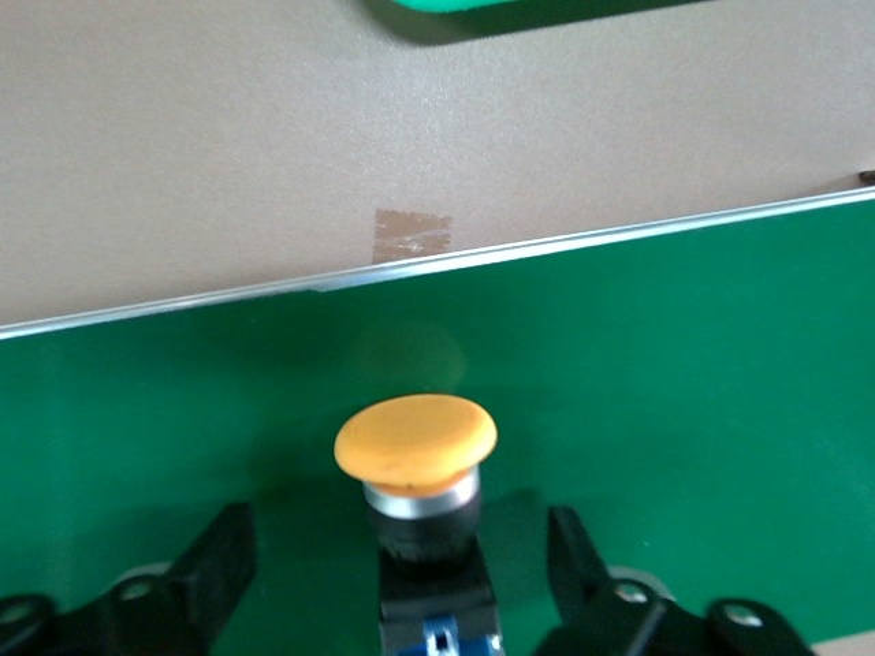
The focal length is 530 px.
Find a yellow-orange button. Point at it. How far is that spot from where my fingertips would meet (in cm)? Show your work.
Where the fingertips would meet: at (406, 522), depth ≈ 16.4 cm
Yellow-orange button: at (408, 444), depth ≈ 12.5 cm
Forward = object depth - fingertip depth = 12.5 - 16.4 = -3.9 cm
Right of the fingertips ≈ 0.3 cm
Down from the fingertips ≈ -3.3 cm
Straight-line distance = √(forward² + right² + down²) = √((-3.9)² + 0.3² + (-3.3)²) = 5.1 cm
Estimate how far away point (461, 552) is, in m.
0.13
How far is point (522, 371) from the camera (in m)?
0.15
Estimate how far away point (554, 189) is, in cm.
20.7
